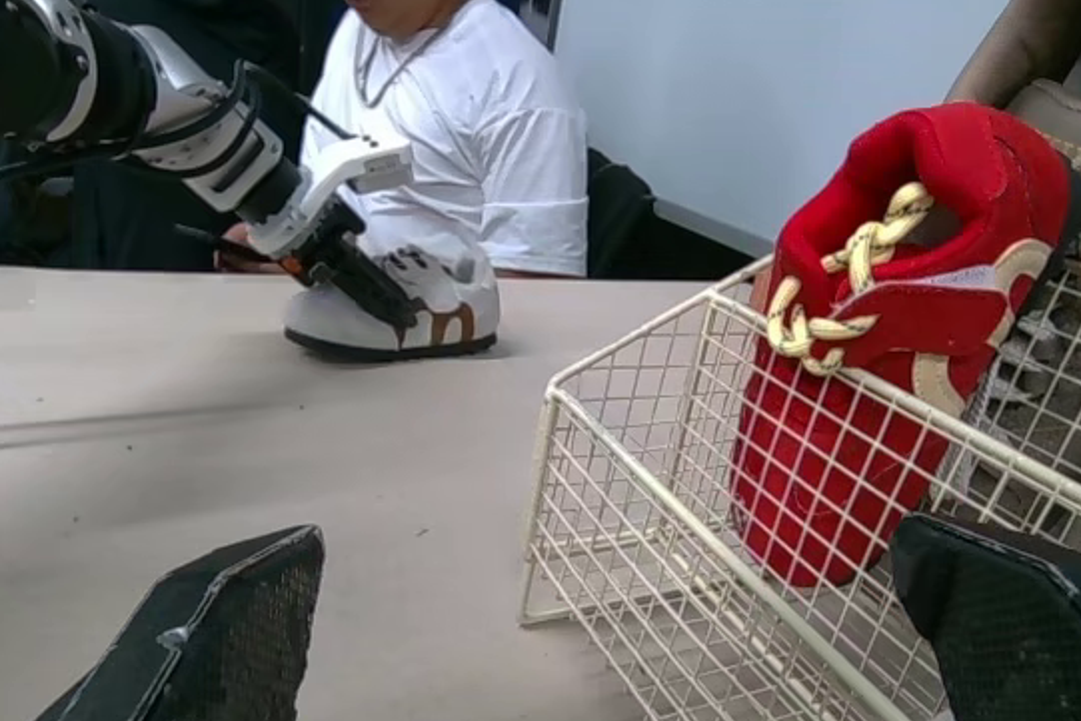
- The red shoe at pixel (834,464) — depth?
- 24.4 cm
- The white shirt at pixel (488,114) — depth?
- 95.1 cm
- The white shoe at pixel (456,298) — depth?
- 55.0 cm
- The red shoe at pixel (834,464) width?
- 7.1 cm
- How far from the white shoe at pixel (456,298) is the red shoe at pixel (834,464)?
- 36.2 cm
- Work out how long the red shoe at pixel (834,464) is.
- 15.6 cm
